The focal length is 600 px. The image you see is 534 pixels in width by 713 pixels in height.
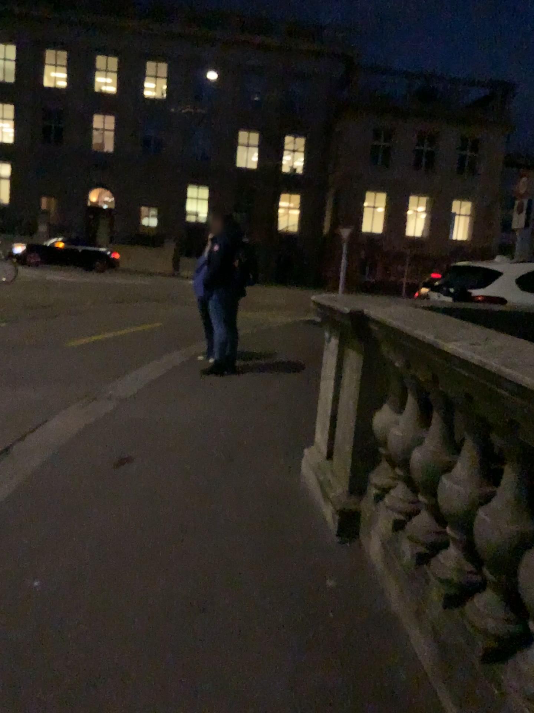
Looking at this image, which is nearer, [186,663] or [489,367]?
[489,367]

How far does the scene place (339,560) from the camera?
2.57 metres

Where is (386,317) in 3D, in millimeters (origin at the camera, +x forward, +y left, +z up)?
(2271, -459, 118)

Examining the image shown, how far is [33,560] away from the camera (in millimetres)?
2426

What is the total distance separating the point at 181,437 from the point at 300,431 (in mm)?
891

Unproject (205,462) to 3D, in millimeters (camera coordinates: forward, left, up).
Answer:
(3639, 367, -692)

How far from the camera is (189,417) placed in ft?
15.2

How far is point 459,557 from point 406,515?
0.45 metres

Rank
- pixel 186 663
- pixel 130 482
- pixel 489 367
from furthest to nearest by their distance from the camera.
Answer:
1. pixel 130 482
2. pixel 186 663
3. pixel 489 367

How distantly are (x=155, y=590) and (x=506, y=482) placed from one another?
4.47 feet

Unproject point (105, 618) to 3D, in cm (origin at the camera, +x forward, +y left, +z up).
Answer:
(207, 56, -93)

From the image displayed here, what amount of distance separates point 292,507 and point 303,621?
0.95 m

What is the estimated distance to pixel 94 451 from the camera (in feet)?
12.2

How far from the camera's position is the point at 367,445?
2.67 m

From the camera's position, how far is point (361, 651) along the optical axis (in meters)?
1.98

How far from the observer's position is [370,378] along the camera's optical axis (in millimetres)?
2607

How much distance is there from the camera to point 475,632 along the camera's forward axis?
5.65 ft

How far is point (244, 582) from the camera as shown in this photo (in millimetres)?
2354

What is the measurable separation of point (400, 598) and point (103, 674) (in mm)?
1031

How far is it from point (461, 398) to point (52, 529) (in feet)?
6.18

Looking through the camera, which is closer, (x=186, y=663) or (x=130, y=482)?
(x=186, y=663)

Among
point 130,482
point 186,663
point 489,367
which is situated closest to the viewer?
point 489,367
